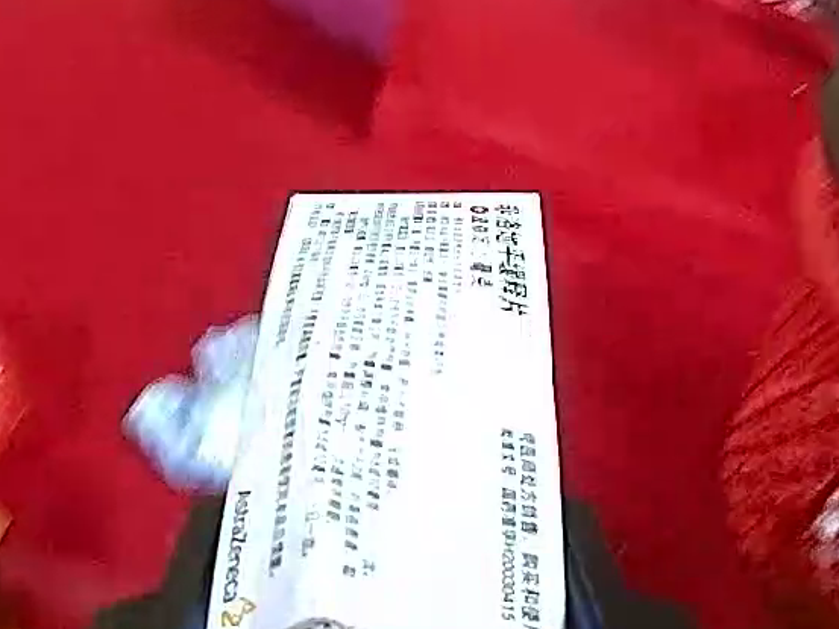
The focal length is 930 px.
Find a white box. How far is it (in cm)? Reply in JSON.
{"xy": [387, 560], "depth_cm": 10.0}
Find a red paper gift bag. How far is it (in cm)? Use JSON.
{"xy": [598, 12], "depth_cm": 44.7}
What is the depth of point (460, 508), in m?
0.11
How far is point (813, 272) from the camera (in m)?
0.27
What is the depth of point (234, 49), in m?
0.64
